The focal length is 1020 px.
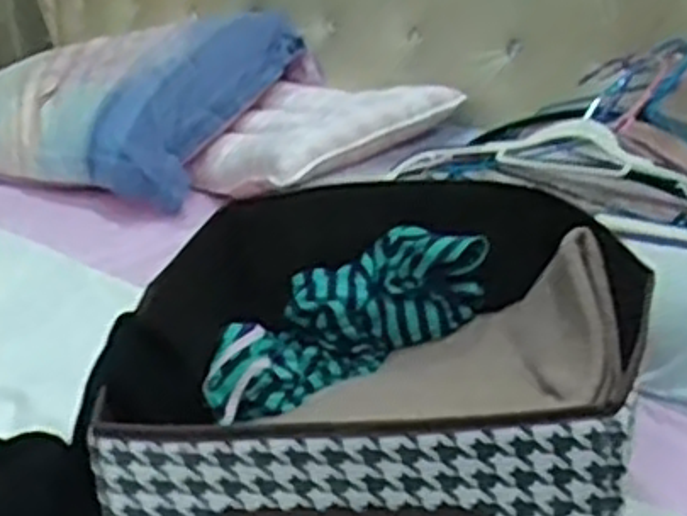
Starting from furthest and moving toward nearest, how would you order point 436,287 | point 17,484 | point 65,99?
point 65,99 > point 436,287 > point 17,484

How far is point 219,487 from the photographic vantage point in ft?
1.834

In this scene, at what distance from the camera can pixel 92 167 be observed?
1316 mm

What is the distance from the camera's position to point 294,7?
4.555ft

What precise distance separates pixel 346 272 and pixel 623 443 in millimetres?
401

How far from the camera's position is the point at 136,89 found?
133.1cm

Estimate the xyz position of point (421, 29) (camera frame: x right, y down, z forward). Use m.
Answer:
(0.094, -0.276, 1.245)

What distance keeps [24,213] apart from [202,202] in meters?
0.264

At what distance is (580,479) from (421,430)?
88mm

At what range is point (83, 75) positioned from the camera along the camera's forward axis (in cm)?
141.1

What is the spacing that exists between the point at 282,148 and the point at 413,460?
2.208 ft

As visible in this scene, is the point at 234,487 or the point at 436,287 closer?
the point at 234,487

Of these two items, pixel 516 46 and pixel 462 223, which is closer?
pixel 462 223

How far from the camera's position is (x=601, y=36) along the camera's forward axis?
1.051 m

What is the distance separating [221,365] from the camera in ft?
2.696

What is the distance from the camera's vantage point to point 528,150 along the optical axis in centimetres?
103.8

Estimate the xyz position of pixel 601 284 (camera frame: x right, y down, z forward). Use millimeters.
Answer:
(185, 19, 740)

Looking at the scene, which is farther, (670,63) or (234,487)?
(670,63)

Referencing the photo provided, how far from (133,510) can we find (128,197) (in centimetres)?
77.2

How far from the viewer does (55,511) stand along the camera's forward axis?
65.8 cm

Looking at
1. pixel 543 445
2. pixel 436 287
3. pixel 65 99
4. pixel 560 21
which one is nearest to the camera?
pixel 543 445

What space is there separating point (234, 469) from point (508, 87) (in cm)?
75.5

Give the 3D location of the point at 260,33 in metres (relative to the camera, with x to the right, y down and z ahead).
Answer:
(-0.111, -0.299, 1.359)
